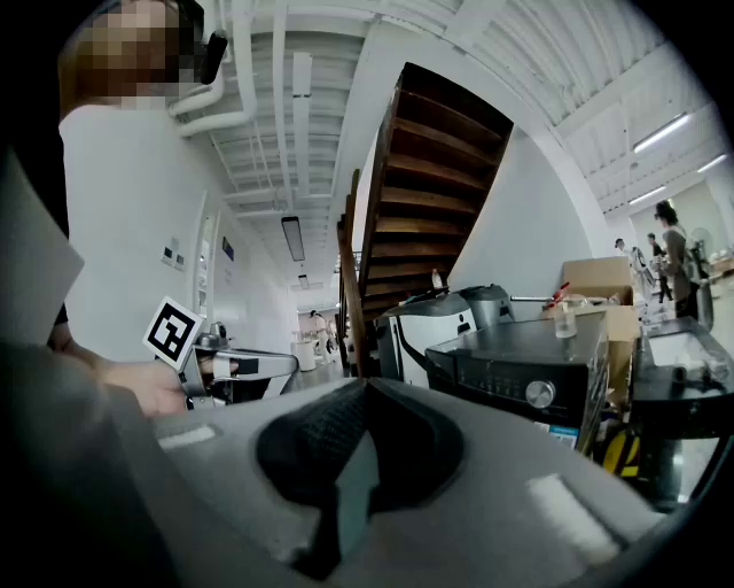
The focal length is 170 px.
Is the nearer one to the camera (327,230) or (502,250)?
(502,250)

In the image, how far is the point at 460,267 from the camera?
6.870 ft

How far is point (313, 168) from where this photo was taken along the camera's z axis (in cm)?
156.8

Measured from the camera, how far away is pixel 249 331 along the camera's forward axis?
1665 mm

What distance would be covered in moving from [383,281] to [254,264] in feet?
5.739

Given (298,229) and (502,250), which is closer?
(502,250)

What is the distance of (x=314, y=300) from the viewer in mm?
4979

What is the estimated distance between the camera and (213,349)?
164 mm

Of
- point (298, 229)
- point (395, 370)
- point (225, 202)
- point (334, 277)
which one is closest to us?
point (395, 370)

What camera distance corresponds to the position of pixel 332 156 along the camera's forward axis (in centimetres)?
147.2

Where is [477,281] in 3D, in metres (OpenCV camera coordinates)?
(1.327, -0.134, 1.888)

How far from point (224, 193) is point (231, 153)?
1.258 ft

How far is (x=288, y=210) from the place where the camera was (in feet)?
5.707

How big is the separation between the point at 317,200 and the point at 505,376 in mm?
2422

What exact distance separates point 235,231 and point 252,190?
50.6cm

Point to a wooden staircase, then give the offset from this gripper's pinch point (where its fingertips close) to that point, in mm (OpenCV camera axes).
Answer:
(426, 194), offset (566, -995, 1380)

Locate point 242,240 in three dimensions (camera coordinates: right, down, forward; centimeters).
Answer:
(-141.4, -59.3, 166.9)

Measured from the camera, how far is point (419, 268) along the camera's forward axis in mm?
2130
